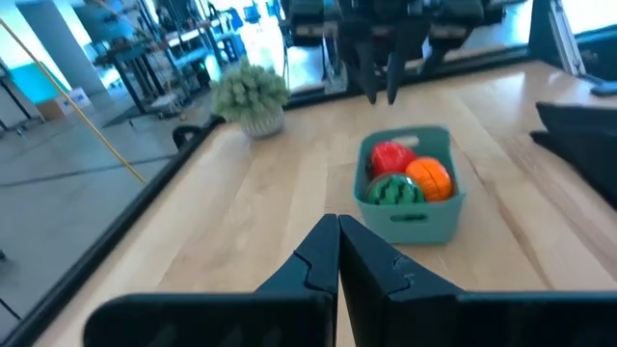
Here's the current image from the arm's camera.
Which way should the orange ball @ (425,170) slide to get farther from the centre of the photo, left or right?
right
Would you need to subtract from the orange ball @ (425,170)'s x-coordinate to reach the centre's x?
yes
